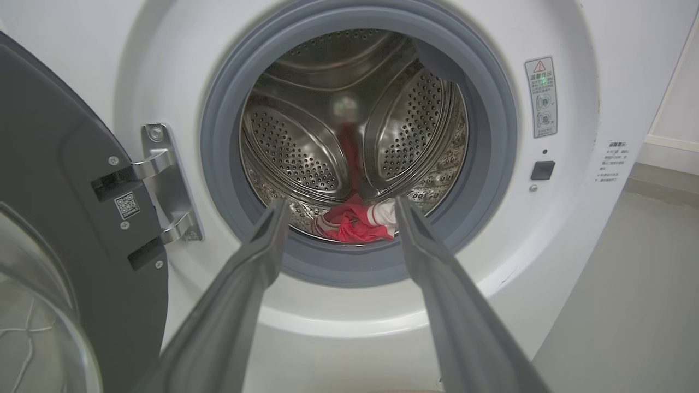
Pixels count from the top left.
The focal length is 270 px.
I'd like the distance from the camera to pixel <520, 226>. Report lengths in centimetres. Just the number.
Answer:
34.2
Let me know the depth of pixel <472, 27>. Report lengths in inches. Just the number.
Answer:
9.3
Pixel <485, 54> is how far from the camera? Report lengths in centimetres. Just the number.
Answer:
24.5
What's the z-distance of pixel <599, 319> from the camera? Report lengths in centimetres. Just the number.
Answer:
64.1
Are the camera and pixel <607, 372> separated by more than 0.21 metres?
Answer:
yes
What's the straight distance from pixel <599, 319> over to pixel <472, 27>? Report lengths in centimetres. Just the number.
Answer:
81.0
